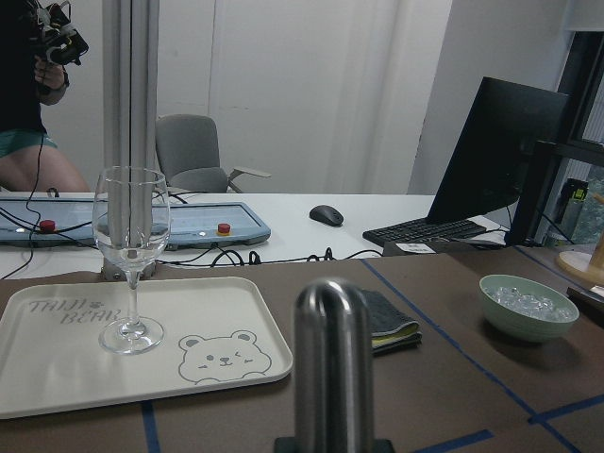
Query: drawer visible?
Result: no
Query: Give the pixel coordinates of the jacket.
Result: I can't tell, because I don't see any jacket.
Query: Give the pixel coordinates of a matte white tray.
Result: x=57, y=377
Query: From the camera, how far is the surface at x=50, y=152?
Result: 54.5 inches
